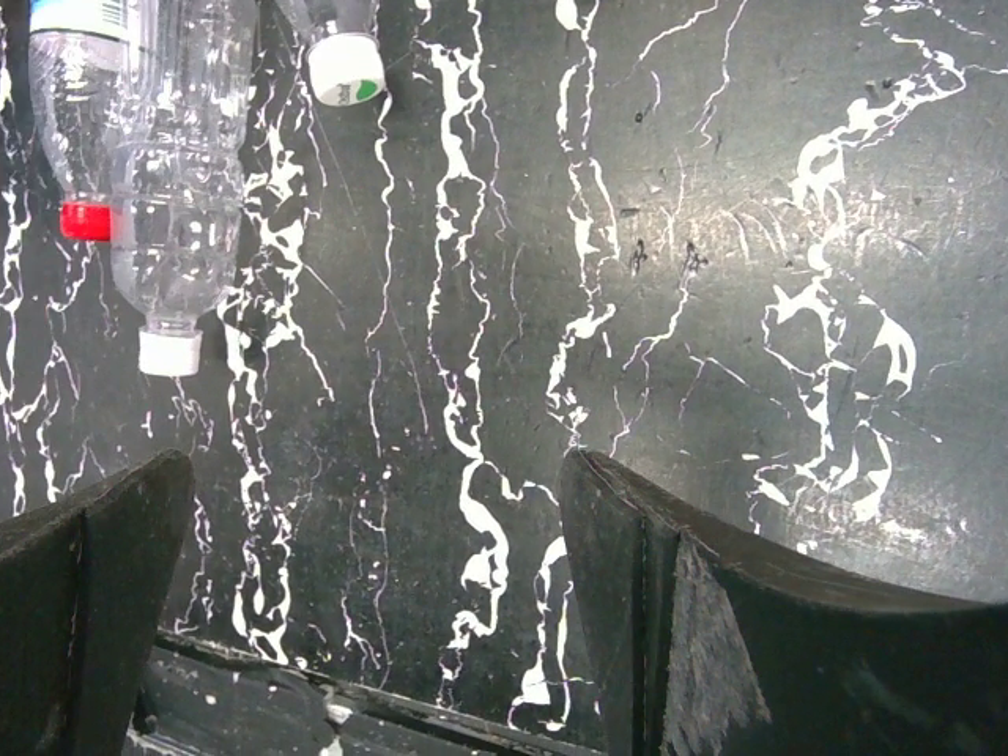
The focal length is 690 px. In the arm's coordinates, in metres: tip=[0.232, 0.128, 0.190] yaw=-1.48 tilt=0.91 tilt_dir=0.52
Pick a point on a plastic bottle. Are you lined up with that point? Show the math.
Plastic bottle: pixel (180, 180)
Spot straight below the gripper: (570, 395)
Gap right in the picture ≈ -0.175 m
Gap up in the picture ≈ 0.101 m
Picture right, in the arm's axes = (cos(yaw), sin(yaw)) = (cos(-1.48), sin(-1.48)) = (0.091, -0.996)
Picture up, in the arm's axes = (-sin(yaw), cos(yaw)) = (0.996, 0.091)
Move = gap right × picture right + gap up × picture up = -0.175 × (0.091, -0.996) + 0.101 × (0.996, 0.091) = (0.085, 0.183) m
Target = tip + move = (0.232, 0.128) + (0.085, 0.183) = (0.317, 0.311) m
Length of the move = √(0.085² + 0.183²) = 0.202 m
Lined up (within 0.02 m)? 0.202 ≥ 0.02, so no
